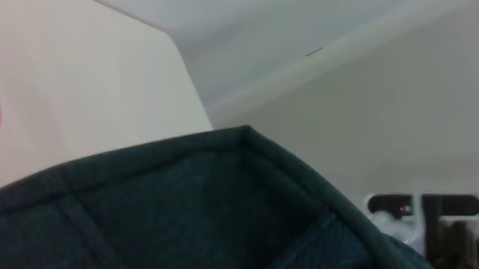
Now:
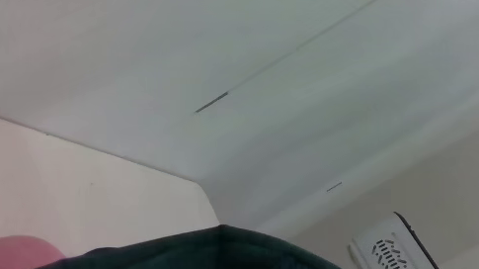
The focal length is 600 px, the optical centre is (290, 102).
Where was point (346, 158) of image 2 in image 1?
[330, 21]
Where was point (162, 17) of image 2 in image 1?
out of view
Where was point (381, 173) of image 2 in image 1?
[366, 41]
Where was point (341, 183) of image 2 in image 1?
[323, 48]
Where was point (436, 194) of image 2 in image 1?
[419, 66]
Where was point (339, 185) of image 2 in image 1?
[321, 50]
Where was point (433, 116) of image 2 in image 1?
out of view
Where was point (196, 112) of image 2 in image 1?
out of view
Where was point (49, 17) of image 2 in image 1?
out of view
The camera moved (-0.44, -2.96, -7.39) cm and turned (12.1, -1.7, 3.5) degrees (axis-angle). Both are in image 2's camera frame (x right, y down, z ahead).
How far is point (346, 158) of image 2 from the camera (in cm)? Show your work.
Match in image 1: (330, 21)
Lens distortion: small
Corrected for the turn = (330, 21) rotated by (-12.1, 1.7, -3.5) degrees = (347, 145)
Disparity in y = 145 - 158 = -13 px
Pixels from centre = 145 - 102 = 43 px
Depth = (focal length * move down - pixels from centre * move ahead) / disparity = (600 * (-2.96) - 43 * (-7.39)) / (-13) = (-1776 - (-317.77)) / (-13) = -1458.23 / (-13) = 112.2 cm
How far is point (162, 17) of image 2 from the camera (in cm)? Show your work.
Match in image 1: out of view, so can't triangulate
Depth by eye ≈ 49.0 cm
